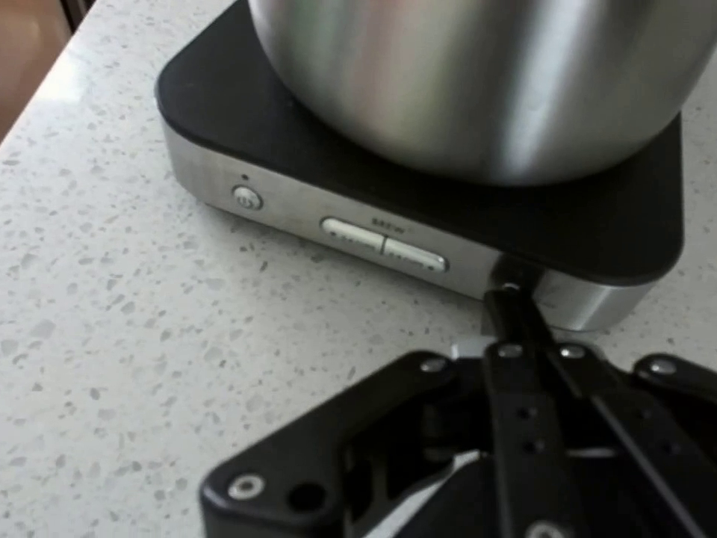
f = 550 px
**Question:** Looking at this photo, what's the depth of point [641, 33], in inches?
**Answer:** I'd estimate 5.1 inches.

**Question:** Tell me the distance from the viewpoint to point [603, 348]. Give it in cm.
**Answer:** Roughly 17.9 centimetres.

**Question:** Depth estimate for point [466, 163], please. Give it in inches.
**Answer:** Approximately 6.1 inches.

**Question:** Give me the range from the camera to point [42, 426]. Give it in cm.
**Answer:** Roughly 14.8 centimetres from the viewpoint.

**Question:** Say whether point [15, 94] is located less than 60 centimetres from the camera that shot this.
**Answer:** No.

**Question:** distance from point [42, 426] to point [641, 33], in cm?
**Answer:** Around 18.1 centimetres, point to point.

